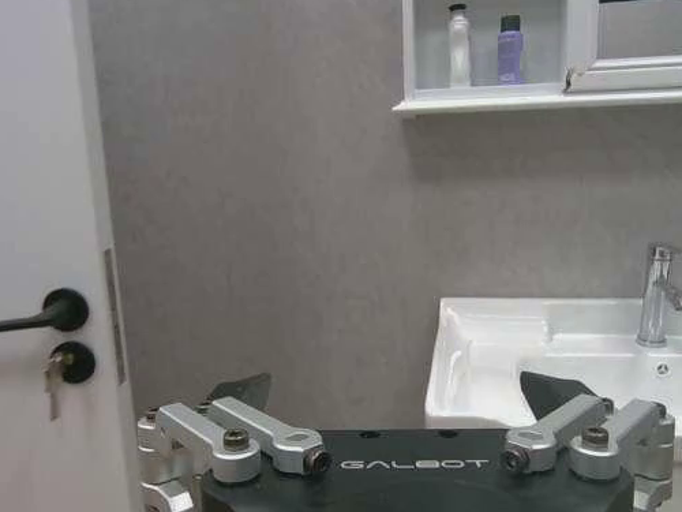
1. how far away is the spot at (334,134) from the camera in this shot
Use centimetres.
Close to 108.7 centimetres.
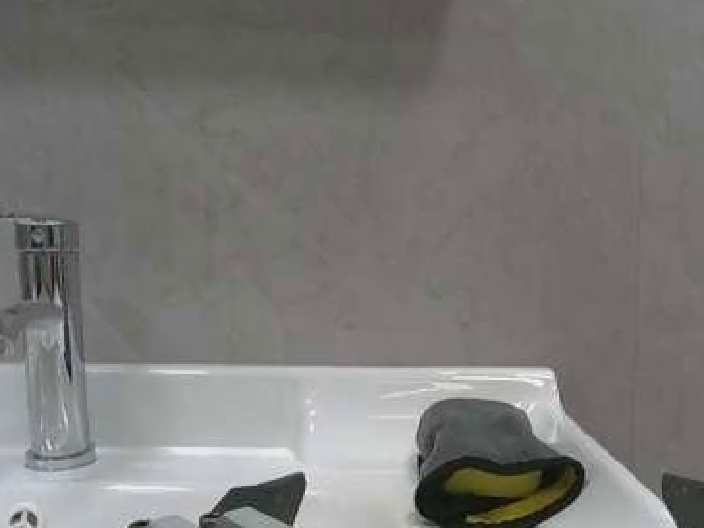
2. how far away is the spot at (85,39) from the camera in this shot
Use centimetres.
Close to 67.1 centimetres.
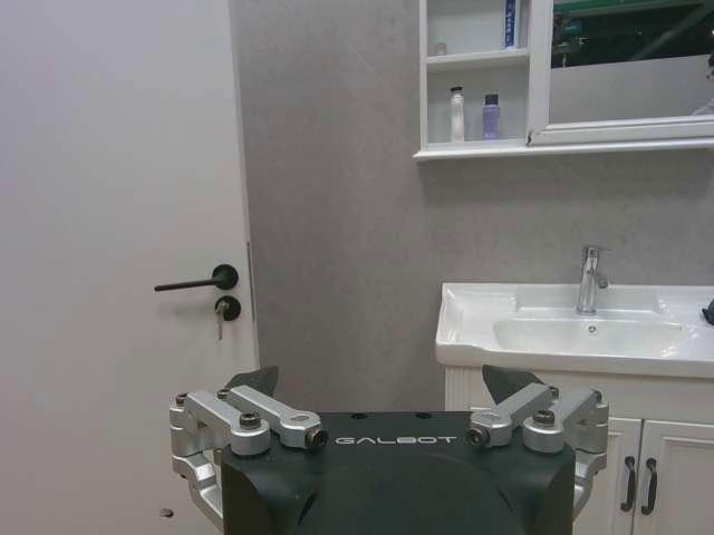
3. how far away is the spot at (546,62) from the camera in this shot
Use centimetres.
Close to 107.3 centimetres.
